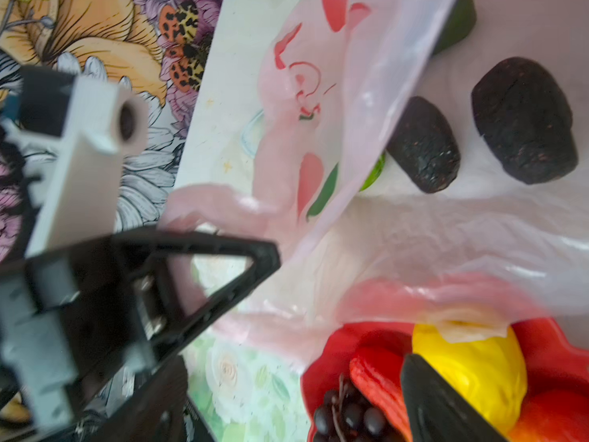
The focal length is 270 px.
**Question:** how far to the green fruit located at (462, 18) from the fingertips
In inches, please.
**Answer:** 11.2

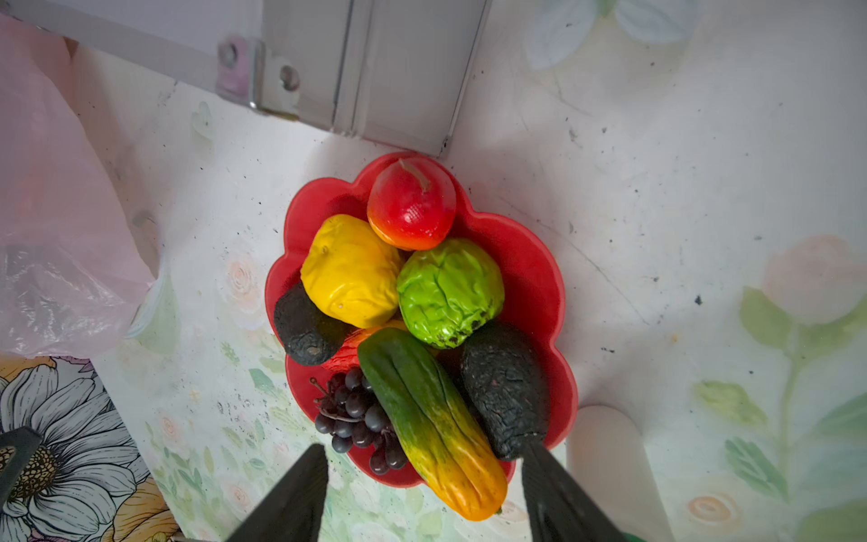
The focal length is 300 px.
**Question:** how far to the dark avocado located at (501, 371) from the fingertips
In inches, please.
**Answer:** 3.9

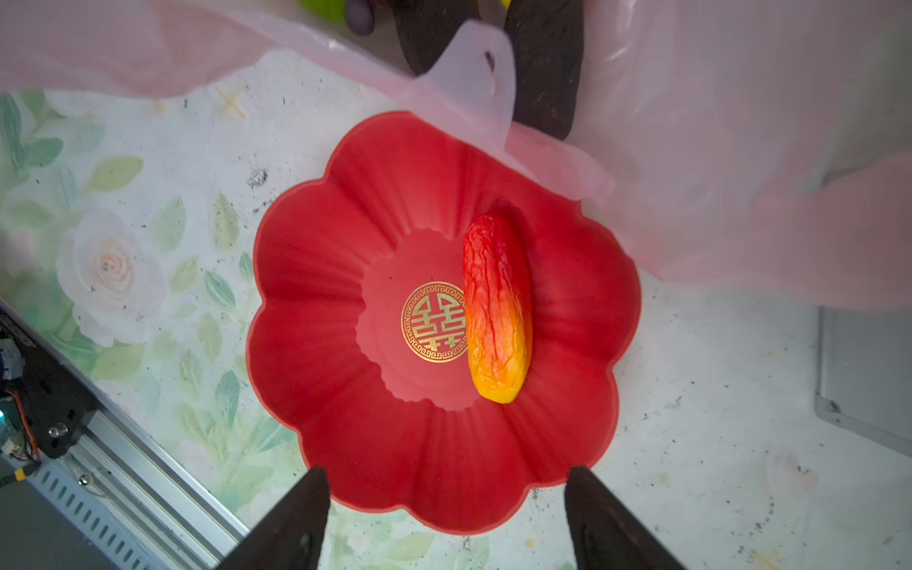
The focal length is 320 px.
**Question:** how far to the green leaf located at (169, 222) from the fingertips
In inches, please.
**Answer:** 12.5

